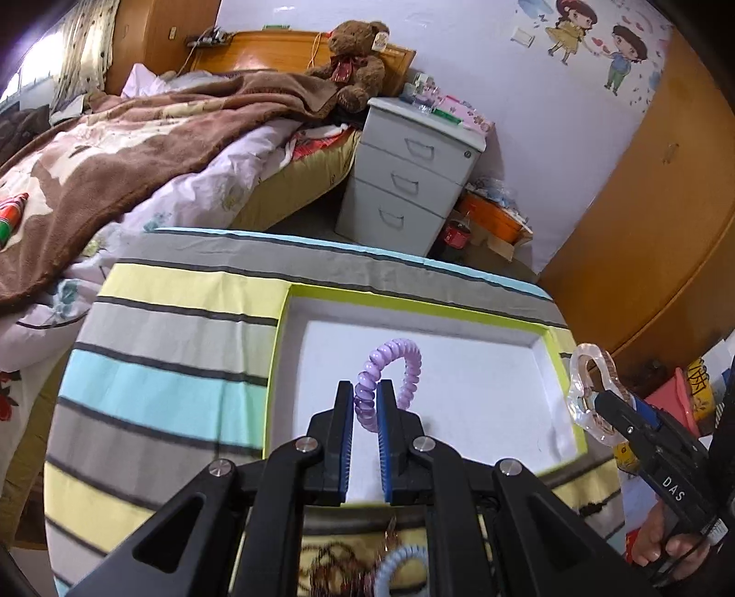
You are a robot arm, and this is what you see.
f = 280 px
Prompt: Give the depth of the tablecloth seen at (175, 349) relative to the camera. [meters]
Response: approx. 0.179 meters

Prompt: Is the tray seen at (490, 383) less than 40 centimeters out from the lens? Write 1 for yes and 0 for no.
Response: 1

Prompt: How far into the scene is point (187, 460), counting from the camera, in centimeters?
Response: approx. 13.8 centimeters

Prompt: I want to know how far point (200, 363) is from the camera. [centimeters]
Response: approx. 18.1 centimeters

